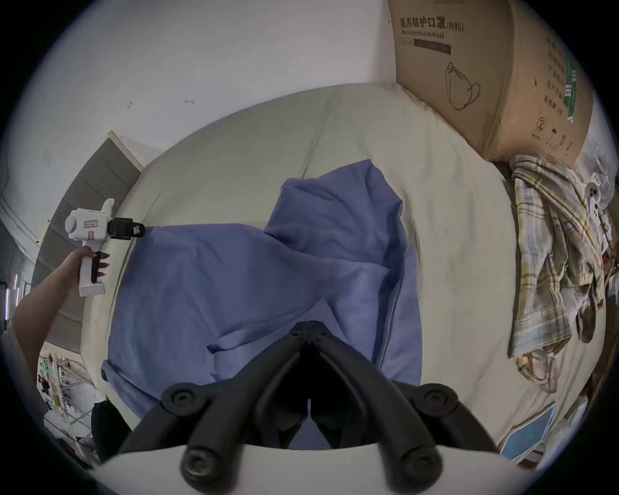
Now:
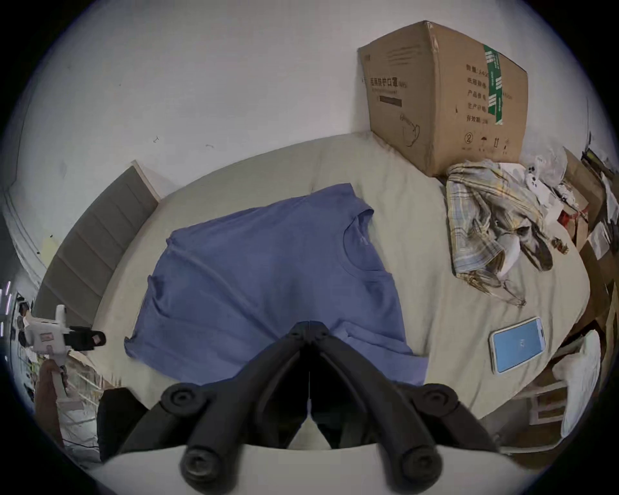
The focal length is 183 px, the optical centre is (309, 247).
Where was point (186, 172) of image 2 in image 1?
[168, 135]
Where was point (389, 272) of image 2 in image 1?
[426, 356]
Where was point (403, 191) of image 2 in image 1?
[458, 181]
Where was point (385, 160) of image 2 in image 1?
[424, 123]
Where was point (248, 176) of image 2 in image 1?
[230, 136]
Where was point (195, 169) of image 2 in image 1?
[177, 130]
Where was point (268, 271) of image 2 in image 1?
[227, 316]
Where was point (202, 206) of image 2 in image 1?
[173, 181]
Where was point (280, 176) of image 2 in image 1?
[269, 135]
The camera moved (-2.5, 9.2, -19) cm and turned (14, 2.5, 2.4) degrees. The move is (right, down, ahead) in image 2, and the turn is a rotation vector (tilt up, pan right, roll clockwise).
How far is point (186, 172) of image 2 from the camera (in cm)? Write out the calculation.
Same point in image 1: (168, 135)
Lens distortion: too large to triangulate
Depth by eye ≈ 97.4 cm
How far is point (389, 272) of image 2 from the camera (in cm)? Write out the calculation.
Same point in image 1: (426, 356)
Lens distortion: too large to triangulate
Depth by eye ≈ 30.4 cm
